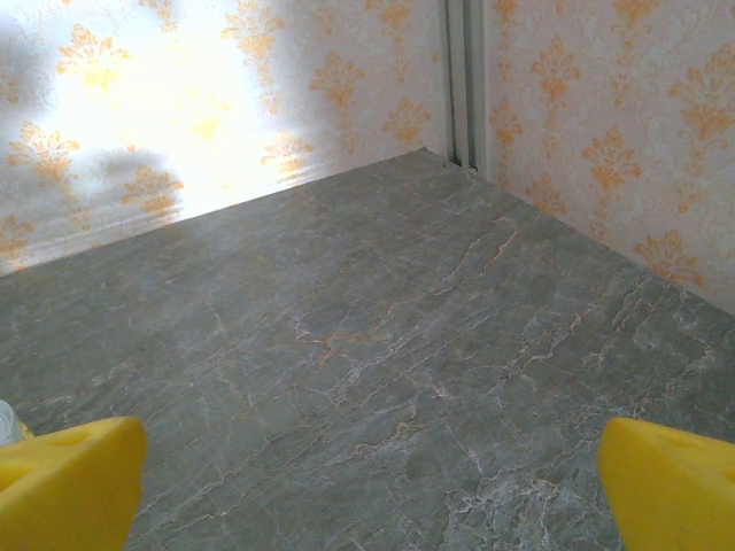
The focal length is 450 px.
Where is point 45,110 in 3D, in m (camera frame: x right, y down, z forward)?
(-0.288, -0.142, 0.392)

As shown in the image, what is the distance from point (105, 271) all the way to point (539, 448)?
0.39 meters

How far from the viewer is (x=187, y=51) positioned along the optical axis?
1.345ft

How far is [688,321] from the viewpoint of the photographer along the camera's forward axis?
0.25m

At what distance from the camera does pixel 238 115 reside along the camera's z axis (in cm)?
45.1

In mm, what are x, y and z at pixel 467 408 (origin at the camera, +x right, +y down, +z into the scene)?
(49, 69, 228)

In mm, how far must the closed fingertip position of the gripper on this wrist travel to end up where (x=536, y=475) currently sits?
134

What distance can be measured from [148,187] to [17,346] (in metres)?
0.19

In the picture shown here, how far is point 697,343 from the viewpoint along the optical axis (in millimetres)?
239

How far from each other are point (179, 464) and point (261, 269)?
17.4 cm

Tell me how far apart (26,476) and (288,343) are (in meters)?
0.22

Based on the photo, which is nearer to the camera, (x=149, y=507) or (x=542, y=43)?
(x=149, y=507)

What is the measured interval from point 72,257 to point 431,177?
0.37 metres

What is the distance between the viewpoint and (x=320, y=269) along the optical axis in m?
0.35

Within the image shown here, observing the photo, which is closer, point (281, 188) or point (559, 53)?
point (559, 53)

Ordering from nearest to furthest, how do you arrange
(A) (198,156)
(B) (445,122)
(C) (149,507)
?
(C) (149,507)
(A) (198,156)
(B) (445,122)

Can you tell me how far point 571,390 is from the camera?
226mm

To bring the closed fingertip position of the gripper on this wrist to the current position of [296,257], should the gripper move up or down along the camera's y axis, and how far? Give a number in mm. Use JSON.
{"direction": "up", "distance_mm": 47}

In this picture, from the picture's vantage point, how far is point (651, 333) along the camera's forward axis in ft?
0.82

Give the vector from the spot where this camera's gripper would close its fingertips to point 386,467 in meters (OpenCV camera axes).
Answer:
(0.006, 0.056, 0.114)

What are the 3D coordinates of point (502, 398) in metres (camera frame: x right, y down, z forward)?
(0.067, 0.065, 0.229)

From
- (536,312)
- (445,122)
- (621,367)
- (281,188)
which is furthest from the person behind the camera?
(445,122)

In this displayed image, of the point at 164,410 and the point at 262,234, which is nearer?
the point at 164,410

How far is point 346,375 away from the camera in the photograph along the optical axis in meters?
0.26

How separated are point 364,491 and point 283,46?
0.41m

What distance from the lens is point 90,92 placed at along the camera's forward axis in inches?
15.65

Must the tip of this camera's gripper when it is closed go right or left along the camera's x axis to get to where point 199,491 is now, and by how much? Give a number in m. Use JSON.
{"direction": "left", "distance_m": 0.082}
